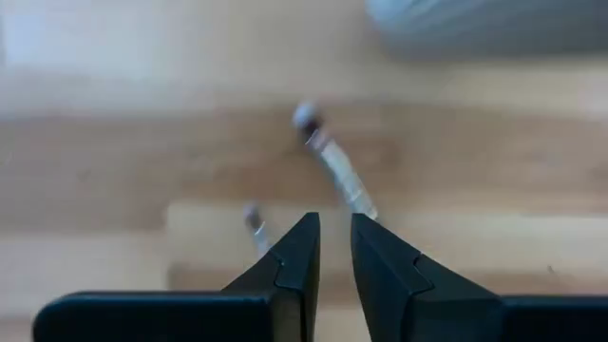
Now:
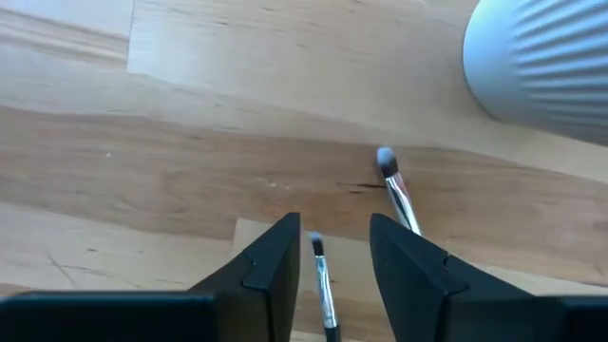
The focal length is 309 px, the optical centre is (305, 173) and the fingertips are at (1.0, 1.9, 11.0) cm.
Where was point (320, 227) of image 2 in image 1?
[256, 200]
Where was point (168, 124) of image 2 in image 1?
[69, 115]
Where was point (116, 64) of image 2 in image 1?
out of view
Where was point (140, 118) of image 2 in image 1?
[35, 112]
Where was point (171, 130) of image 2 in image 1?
[74, 121]
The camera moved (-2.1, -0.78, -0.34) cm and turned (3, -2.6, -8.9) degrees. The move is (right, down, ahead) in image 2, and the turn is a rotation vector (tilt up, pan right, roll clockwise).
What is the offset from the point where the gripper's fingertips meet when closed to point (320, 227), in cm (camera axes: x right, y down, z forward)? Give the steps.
In image 1: (256, 200)
Lens distortion: small
With the camera's turn undone = (256, 200) rotated by (-3, 2.6, 8.9) degrees = (265, 209)
Parallax in x = 265 - 320 = -55 px
Pixels from centre = 265 - 305 = -40 px
Depth = (focal length * move right - pixels from centre * move ahead) / parallax = (309 * (-2.1) - (-40) * (-0.34)) / (-55) = (-648.9 - 13.6) / (-55) = -662.5 / (-55) = 12.0 cm
Right of the camera = (x - centre x) * depth / focal length = (320 - 305) * 12.0 / 309 = 0.6 cm
Down from the camera = (y - centre y) * depth / focal length = (227 - 173) * 12.0 / 309 = 2.1 cm
From the fingertips = (right, down, depth) - fingertips = (0.6, 2.1, 12.0) - (1.0, 1.9, 11.0) = (-0.4, 0.2, 1.0) cm
If I closed now, would that point be between the fingertips? maybe
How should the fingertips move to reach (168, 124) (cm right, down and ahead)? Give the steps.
In image 1: (69, 115)
Lens distortion: small
With the camera's turn undone = (69, 115) rotated by (-3, 2.6, 8.9) degrees = (103, 100)
Parallax in x = 103 - 168 = -65 px
Pixels from centre = 103 - 305 = -202 px
Depth = (focal length * move right - pixels from centre * move ahead) / parallax = (309 * (-2.1) - (-202) * (-0.34)) / (-65) = (-648.9 - 68.68) / (-65) = -717.58 / (-65) = 11.0 cm
Right of the camera = (x - centre x) * depth / focal length = (168 - 305) * 11.0 / 309 = -4.9 cm
Down from the camera = (y - centre y) * depth / focal length = (124 - 173) * 11.0 / 309 = -1.7 cm
From the fingertips = (right, down, depth) - fingertips = (-4.9, -1.7, 11.0) - (1.0, 1.9, 11.0) = (-5.9, -3.6, 0.0) cm
If I closed now, would that point be between the fingertips? no
